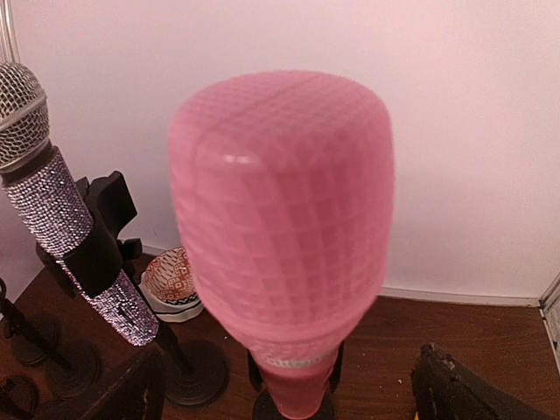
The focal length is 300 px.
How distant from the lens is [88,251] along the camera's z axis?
0.500 feet

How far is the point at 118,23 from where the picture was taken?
0.348 m

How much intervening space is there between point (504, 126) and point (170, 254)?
57.5cm

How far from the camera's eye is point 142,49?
0.370 m

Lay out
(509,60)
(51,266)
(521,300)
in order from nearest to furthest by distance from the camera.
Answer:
(51,266), (509,60), (521,300)

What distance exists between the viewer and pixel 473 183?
37.6cm

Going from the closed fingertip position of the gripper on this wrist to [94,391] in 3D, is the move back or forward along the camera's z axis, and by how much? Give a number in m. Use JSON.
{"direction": "back", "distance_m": 0.033}

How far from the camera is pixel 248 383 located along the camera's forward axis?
1.240ft

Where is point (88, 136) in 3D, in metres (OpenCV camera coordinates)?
(-0.388, -0.143, 0.490)

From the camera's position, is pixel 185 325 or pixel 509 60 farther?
pixel 185 325

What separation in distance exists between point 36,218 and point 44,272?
605mm

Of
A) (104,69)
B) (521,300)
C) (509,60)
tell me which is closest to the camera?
(509,60)

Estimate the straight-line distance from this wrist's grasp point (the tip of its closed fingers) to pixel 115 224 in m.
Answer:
0.201

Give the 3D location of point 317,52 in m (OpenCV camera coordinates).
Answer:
(0.041, -0.191, 0.332)

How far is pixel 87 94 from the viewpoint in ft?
1.424

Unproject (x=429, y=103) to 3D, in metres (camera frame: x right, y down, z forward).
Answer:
(0.185, -0.133, 0.333)

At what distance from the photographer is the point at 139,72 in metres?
0.395

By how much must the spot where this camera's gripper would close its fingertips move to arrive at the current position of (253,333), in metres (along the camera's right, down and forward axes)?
(-0.008, -0.029, -0.035)

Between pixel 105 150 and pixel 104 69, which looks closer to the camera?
pixel 104 69

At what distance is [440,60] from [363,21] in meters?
0.105

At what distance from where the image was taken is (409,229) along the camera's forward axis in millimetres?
450

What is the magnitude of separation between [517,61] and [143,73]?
53.2 centimetres

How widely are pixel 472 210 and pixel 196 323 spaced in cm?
48.5

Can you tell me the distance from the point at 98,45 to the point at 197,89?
0.686ft

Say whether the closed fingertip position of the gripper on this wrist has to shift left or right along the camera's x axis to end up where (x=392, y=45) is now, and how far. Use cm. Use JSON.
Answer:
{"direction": "right", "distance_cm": 12.8}

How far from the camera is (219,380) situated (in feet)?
1.203

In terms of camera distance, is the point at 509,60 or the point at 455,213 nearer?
the point at 509,60
